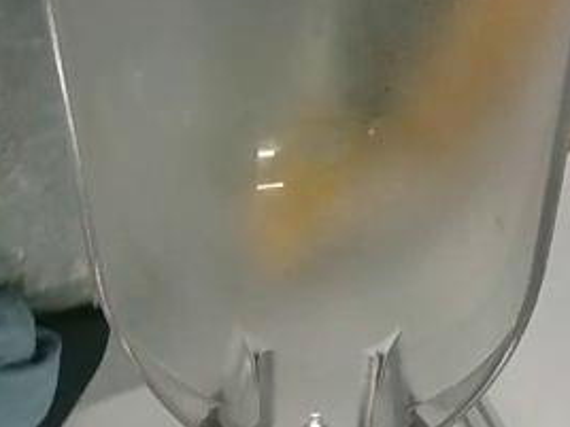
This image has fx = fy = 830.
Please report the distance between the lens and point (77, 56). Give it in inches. 4.5 inches
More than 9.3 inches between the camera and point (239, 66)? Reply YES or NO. NO
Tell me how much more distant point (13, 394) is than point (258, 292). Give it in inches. 12.7 inches
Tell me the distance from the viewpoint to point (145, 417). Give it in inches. 27.5 inches
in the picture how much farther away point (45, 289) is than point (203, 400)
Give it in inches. 12.8 inches
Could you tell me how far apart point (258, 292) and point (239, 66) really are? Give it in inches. 1.1 inches
